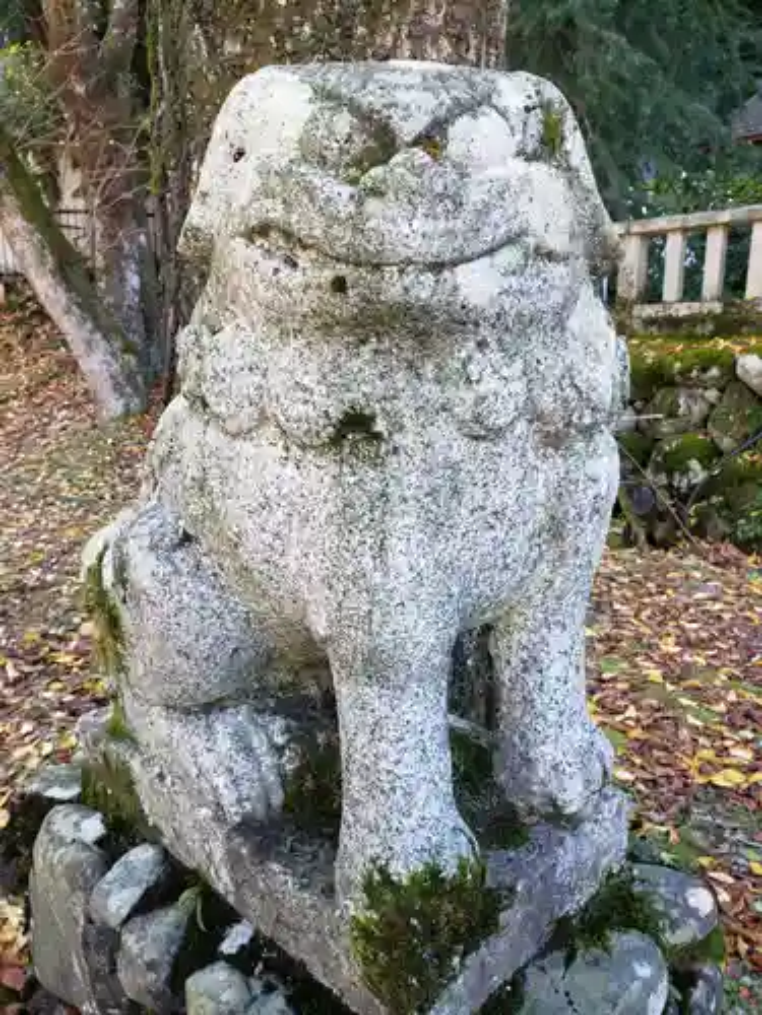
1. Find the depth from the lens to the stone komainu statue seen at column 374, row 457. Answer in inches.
About 51.0 inches
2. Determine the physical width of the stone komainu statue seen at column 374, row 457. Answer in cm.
About 38.5 centimetres
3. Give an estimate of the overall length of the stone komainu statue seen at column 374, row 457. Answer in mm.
About 700 millimetres
